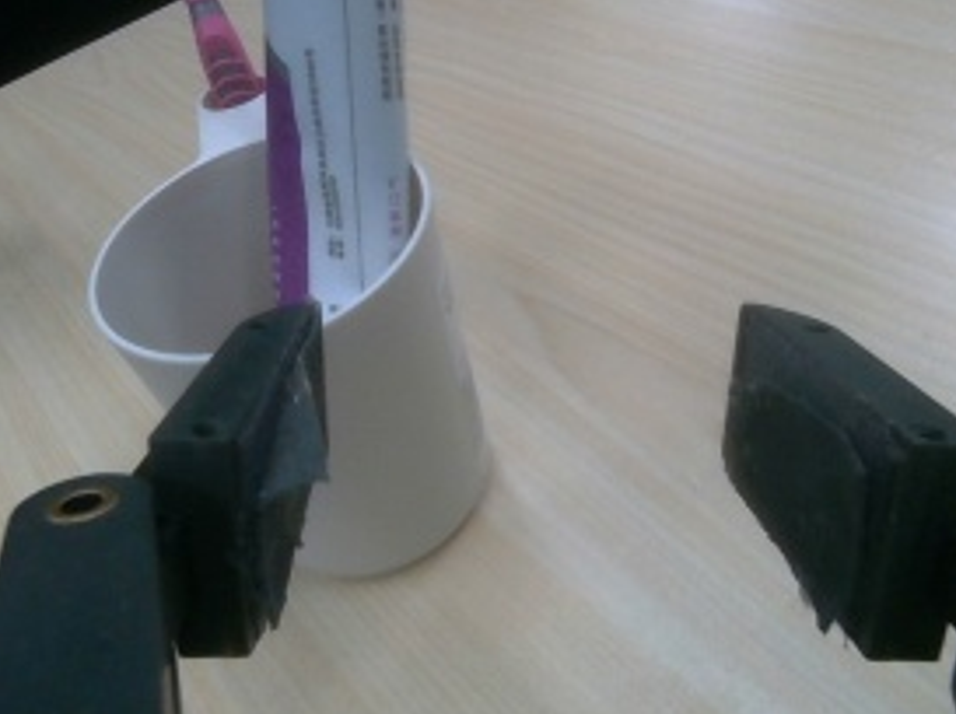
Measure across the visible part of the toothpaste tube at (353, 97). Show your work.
Actual span ≈ 3.0 cm
Edge pixels: (266, 100), (403, 96)
Span in pixels = √((403 - 266)² + (100 - 96)²) = 137 px
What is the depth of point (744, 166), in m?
0.301
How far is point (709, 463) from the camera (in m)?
0.212
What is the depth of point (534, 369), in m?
0.249
